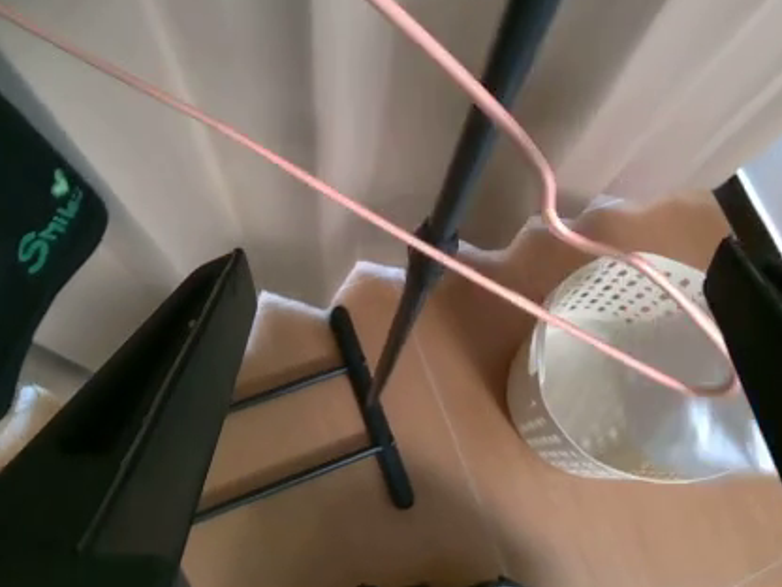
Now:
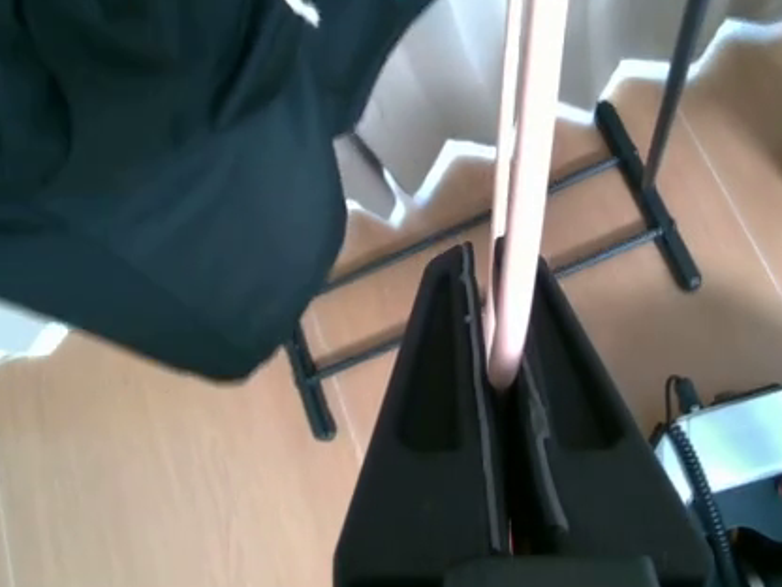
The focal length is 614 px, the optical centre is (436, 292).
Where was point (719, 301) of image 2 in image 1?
[426, 518]
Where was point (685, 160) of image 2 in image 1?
[410, 374]
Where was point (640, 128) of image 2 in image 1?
[372, 334]
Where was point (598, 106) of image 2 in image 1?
[333, 309]
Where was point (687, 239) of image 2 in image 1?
[404, 457]
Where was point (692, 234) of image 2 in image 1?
[410, 449]
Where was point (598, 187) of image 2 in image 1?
[325, 394]
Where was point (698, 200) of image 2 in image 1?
[418, 414]
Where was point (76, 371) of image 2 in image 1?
out of view
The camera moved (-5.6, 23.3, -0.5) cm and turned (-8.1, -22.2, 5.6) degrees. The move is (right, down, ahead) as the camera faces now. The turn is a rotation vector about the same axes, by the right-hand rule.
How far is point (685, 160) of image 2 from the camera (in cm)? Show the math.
Same point in image 1: (410, 374)
Lens distortion: small
With the camera's turn undone = (410, 374) rotated by (8.1, 22.2, -5.6) degrees = (660, 278)
Parallax in y = 278 - 160 = 118 px
Pixels from centre = 278 - 292 = -14 px
Depth = (focal length · move down - pixels from centre · move ahead) / parallax = (614 · 23.3 - (-14) · (-0.5)) / 118 = (14306.2 - 7) / 118 = 14299.2 / 118 = 121.2 cm
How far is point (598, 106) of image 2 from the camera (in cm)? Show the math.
Same point in image 1: (333, 309)
Lens distortion: small
With the camera's turn undone = (333, 309) rotated by (8.1, 22.2, -5.6) degrees = (572, 219)
Parallax in y = 219 - 106 = 113 px
Pixels from centre = 219 - 292 = -73 px
Depth = (focal length · move down - pixels from centre · move ahead) / parallax = (614 · 23.3 - (-73) · (-0.5)) / 113 = (14306.2 - 36.5) / 113 = 14269.7 / 113 = 126.3 cm
